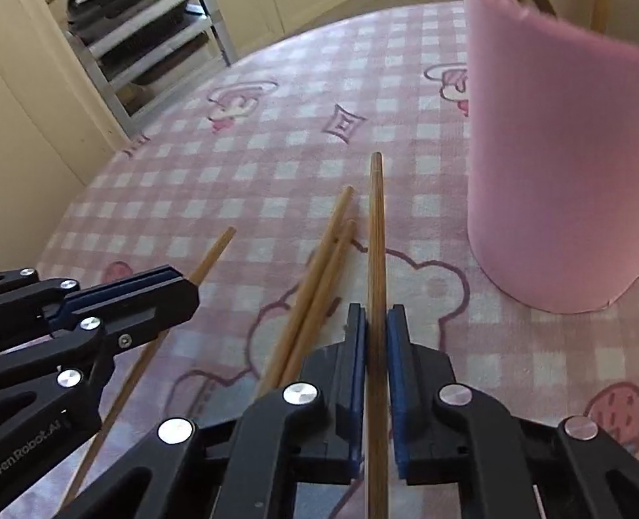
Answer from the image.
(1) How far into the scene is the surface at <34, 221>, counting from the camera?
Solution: 30.5 centimetres from the camera.
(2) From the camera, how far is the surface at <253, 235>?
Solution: Close to 18.8 centimetres.
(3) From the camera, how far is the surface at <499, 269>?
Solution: It's 13.4 centimetres away.
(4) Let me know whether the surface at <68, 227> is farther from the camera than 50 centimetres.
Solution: no
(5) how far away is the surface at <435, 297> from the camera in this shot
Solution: That's 14.8 centimetres.
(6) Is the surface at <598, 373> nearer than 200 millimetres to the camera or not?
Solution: yes
